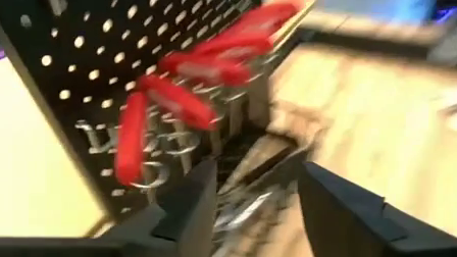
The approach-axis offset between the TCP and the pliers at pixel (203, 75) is 178 millimetres.
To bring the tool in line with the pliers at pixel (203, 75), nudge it left.
